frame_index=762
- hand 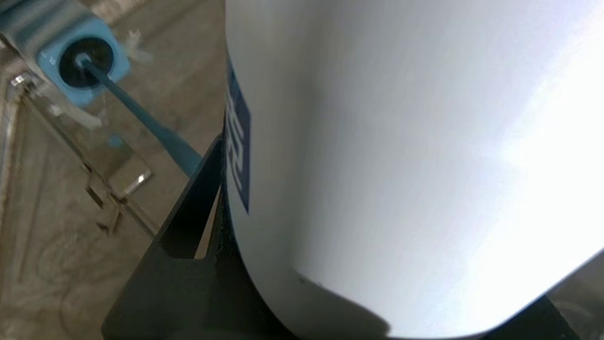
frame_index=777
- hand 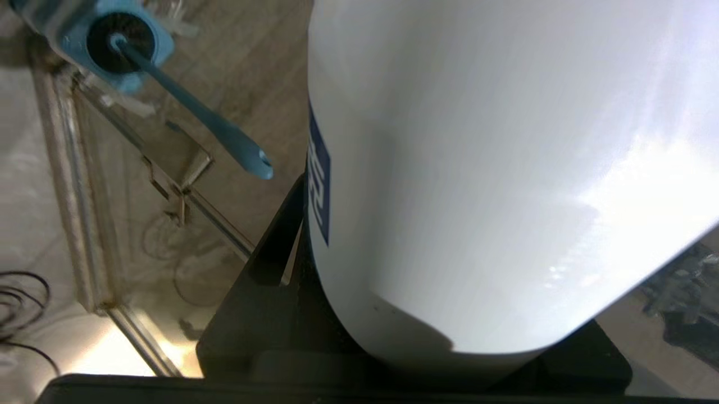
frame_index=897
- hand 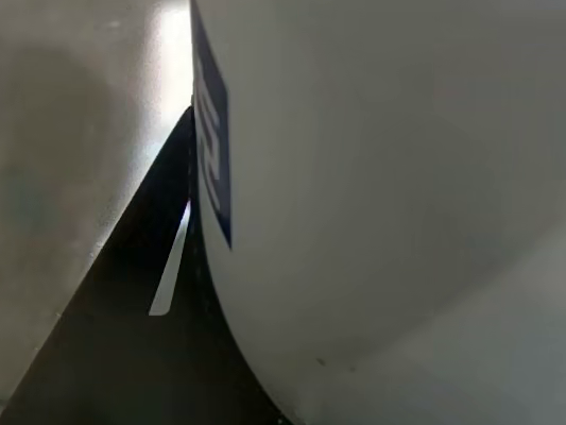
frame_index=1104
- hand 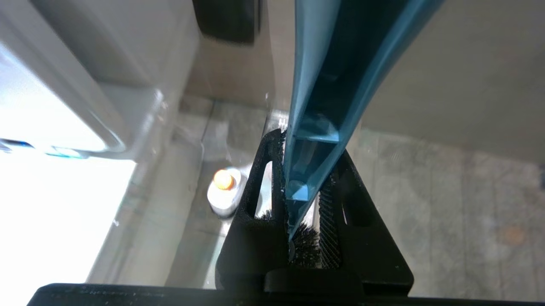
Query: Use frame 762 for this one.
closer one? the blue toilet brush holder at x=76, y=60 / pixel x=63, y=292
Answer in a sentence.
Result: I'd say the blue toilet brush holder at x=76, y=60.
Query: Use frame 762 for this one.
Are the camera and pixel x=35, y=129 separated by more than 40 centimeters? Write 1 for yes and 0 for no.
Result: 1
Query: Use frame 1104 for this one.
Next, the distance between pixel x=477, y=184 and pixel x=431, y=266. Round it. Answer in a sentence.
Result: The distance is about 27 centimeters.
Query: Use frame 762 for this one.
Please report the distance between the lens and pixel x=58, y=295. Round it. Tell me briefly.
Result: About 76 centimeters from the camera.
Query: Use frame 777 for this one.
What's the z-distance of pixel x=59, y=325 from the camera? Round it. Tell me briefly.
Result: 66 centimeters.
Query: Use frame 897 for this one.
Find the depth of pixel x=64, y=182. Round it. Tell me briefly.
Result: About 30 centimeters.
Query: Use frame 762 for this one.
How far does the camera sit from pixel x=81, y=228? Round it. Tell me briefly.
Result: Maybe 73 centimeters.
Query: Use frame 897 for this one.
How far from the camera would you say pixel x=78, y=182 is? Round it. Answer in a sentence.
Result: It's about 30 centimeters away.
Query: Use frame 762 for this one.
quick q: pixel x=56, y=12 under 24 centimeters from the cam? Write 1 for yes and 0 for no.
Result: 0
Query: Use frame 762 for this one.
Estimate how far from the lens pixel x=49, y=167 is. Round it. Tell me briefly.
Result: Close to 63 centimeters.
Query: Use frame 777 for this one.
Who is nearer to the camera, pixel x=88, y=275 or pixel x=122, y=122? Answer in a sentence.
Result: Pixel x=122, y=122 is closest.
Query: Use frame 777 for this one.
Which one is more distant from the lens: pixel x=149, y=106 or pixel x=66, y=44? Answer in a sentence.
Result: The more distant is pixel x=149, y=106.
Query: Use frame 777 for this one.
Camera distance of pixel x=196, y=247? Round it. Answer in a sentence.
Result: It's 79 centimeters away.
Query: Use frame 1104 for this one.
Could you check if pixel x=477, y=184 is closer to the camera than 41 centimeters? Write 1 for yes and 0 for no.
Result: 0
